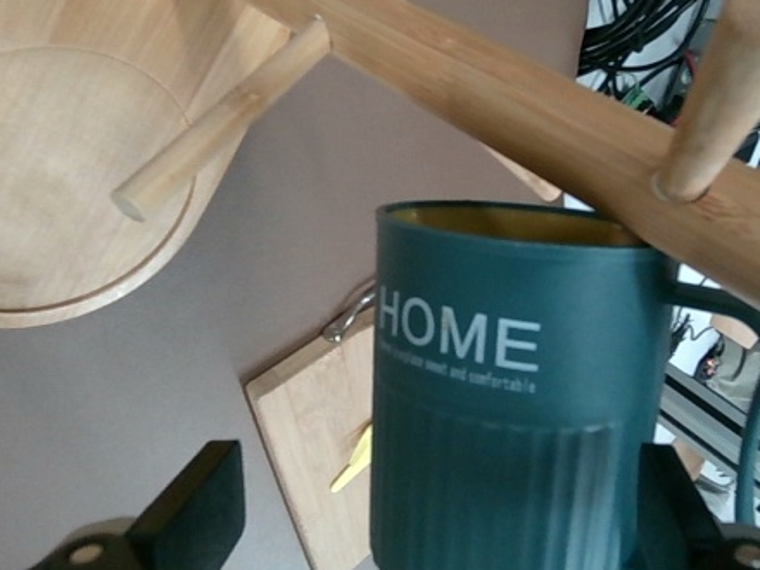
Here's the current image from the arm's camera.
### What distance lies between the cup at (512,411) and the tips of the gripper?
around 1.2 inches

